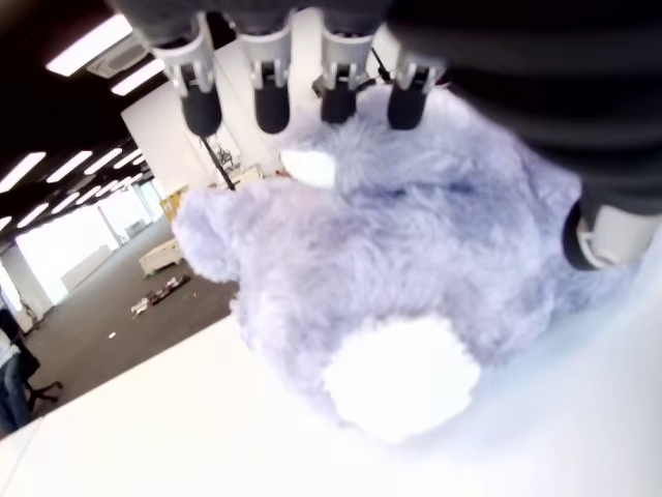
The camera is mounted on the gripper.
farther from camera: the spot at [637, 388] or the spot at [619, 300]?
the spot at [619, 300]
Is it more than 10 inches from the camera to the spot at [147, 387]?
yep
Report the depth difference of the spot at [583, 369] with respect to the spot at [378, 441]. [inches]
-1.1 inches
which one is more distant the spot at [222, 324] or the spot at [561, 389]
the spot at [222, 324]
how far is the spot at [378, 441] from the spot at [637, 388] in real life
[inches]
4.7 inches
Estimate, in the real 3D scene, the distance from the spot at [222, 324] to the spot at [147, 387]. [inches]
4.0 inches
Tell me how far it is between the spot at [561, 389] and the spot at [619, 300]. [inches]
2.4 inches
